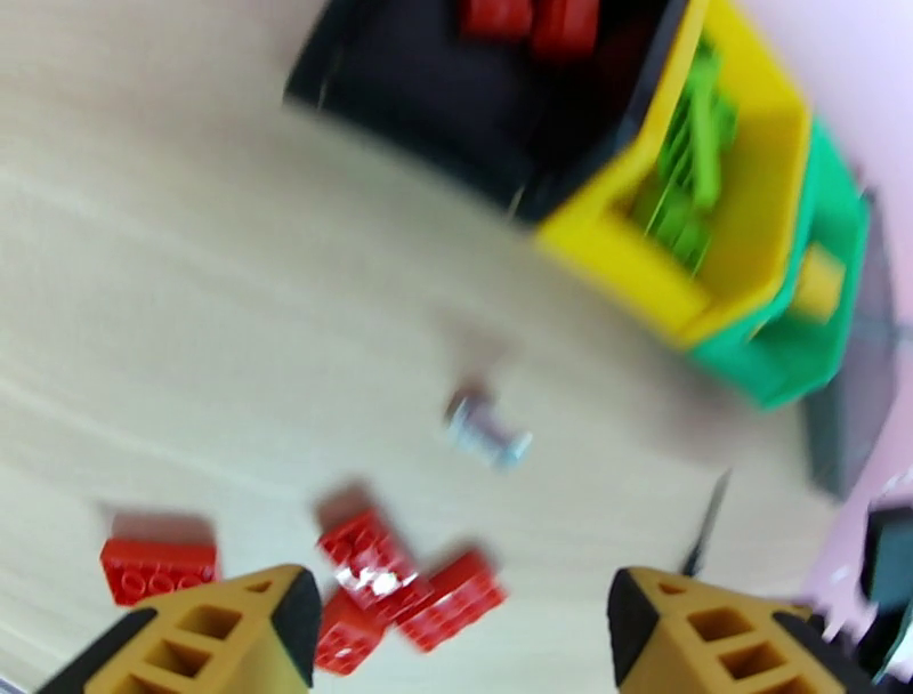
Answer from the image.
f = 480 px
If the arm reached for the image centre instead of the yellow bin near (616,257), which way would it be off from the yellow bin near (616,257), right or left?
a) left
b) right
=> a
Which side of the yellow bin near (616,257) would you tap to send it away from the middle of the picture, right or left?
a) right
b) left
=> b
